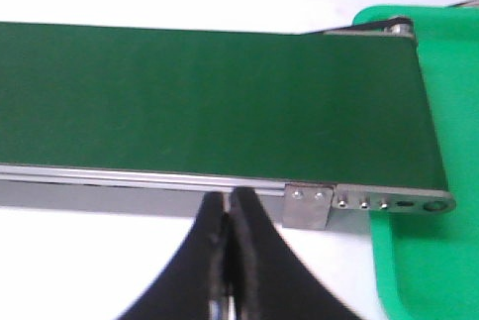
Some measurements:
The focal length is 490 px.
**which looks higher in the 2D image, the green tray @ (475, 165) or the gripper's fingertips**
the green tray @ (475, 165)

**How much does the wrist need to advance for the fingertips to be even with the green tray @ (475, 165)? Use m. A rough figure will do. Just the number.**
0.27

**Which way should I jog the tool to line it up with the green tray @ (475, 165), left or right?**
right

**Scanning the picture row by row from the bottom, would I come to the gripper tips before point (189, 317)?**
no

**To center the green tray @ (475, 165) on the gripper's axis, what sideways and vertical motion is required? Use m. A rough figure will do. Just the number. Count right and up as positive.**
(0.21, -0.13)

